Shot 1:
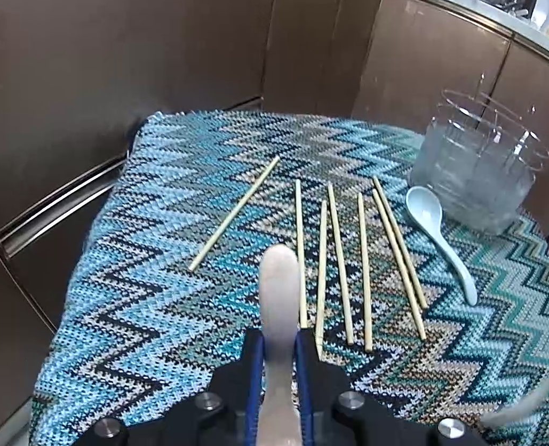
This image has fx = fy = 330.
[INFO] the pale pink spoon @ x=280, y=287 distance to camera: 10.9 centimetres
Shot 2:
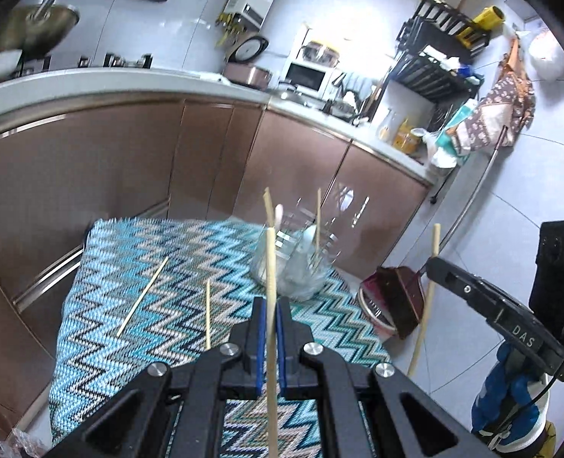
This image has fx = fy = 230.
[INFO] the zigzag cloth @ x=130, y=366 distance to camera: 22.9 centimetres
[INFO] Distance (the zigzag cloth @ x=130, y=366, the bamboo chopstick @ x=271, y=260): 28.1 centimetres
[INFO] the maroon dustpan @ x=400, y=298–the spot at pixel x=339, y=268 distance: 52.5 centimetres
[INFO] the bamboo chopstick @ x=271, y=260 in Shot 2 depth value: 13.0 centimetres
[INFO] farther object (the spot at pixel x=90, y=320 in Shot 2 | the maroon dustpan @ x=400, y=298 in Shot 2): the maroon dustpan @ x=400, y=298 in Shot 2
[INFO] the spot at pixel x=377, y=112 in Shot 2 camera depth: 134.0 centimetres
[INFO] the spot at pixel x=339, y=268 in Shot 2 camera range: 129.6 centimetres
